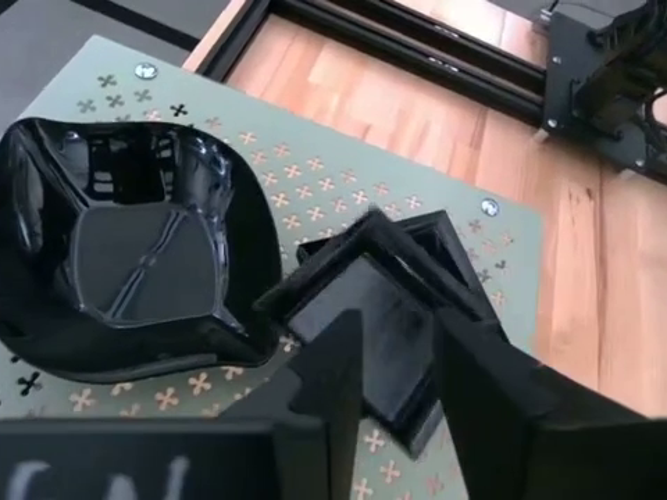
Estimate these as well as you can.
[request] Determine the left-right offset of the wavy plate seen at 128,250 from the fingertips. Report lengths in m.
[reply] left: 0.090 m
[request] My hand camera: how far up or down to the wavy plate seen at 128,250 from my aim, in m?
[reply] up: 0.004 m
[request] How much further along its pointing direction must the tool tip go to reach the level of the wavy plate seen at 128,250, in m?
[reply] approximately 0.049 m
